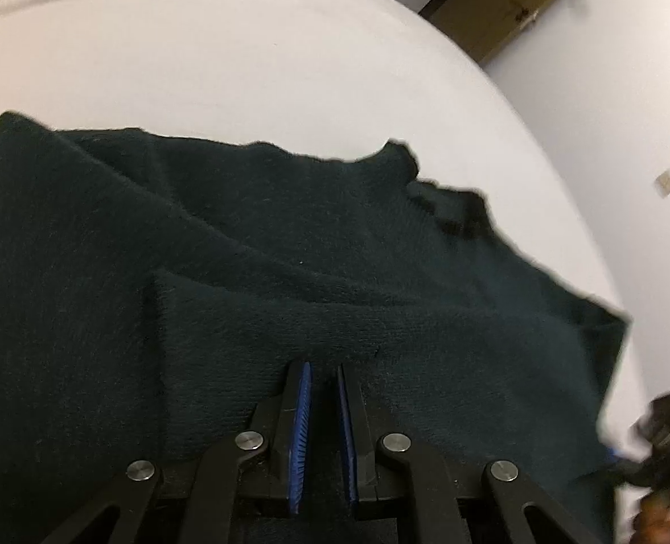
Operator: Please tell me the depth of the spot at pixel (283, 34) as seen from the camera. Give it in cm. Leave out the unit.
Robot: 21.9
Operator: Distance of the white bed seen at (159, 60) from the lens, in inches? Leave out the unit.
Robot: 5.3
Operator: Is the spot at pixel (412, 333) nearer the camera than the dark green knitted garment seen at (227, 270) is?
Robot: no
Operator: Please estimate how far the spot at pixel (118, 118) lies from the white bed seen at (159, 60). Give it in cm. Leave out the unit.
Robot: 4.9
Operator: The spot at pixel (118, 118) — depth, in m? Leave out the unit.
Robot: 0.110
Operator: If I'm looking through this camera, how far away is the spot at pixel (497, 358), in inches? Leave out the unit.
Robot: 5.8
